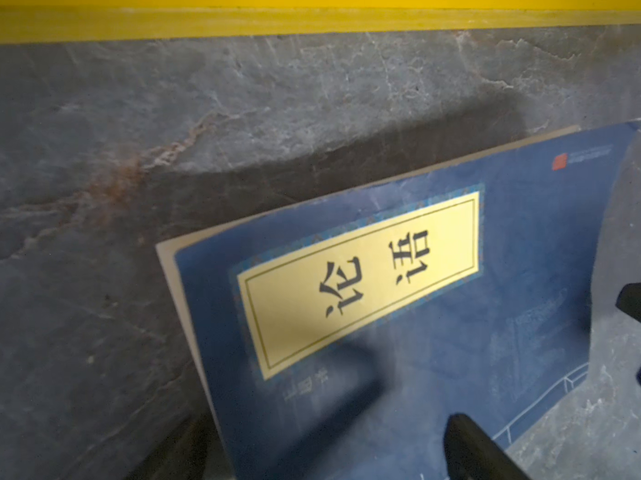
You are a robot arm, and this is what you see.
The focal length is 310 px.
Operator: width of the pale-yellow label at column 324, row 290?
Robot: 29 mm.
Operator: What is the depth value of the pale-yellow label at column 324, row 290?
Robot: 90 mm.
